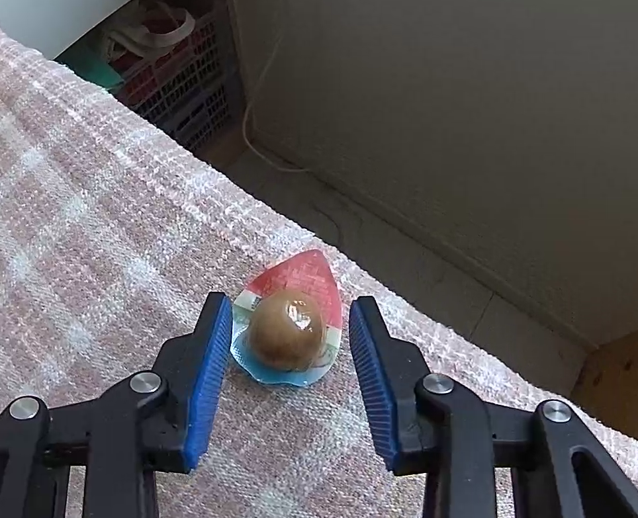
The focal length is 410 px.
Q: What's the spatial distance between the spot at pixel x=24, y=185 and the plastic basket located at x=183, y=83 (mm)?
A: 572 mm
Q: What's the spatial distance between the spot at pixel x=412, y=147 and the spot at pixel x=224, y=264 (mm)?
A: 534 mm
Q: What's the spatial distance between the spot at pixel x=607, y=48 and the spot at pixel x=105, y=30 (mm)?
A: 738 mm
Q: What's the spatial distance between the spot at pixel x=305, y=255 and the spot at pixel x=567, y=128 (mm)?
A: 436 mm
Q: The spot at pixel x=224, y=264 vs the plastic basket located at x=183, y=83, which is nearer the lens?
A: The spot at pixel x=224, y=264
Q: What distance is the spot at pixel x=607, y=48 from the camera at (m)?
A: 0.299 m
